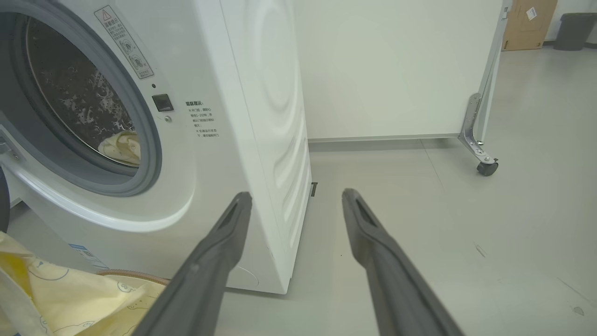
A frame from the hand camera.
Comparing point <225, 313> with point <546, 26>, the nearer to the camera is point <225, 313>.
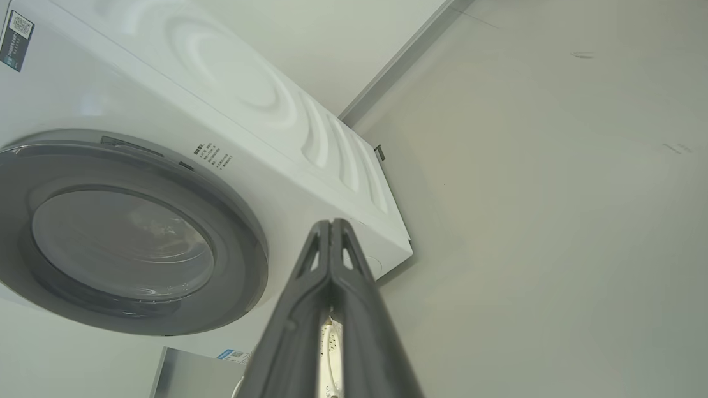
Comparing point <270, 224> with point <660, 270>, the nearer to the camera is point <660, 270>.
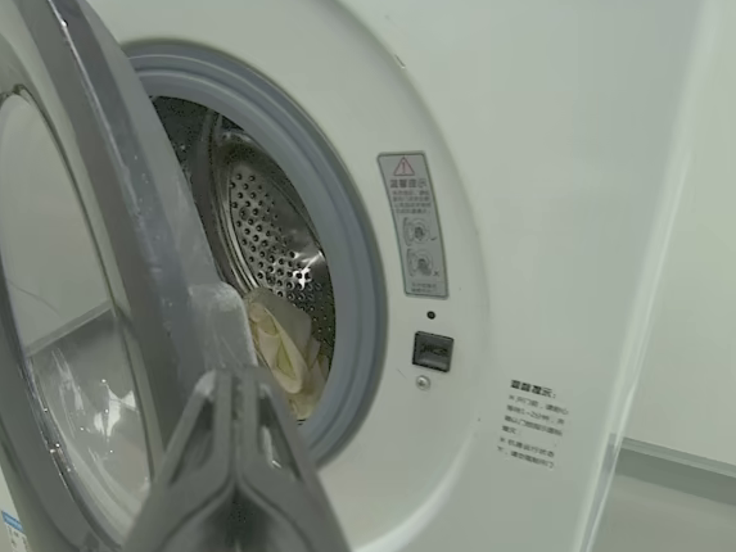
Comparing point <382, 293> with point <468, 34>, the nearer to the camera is point <468, 34>.
